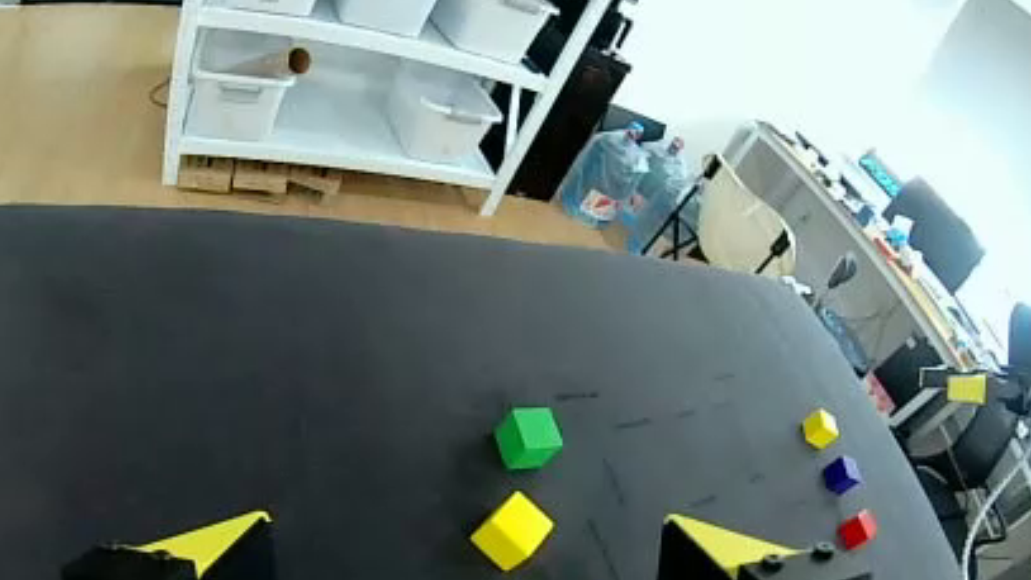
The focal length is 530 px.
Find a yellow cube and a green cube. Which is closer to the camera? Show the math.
Yellow cube: pixel (518, 525), depth: about 28.2 cm
Green cube: pixel (528, 436), depth: about 33.0 cm
Compare the depths: 28.2 < 33.0
Closer to the camera: yellow cube
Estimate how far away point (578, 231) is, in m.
2.153
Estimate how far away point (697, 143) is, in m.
2.676
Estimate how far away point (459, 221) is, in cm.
184.1
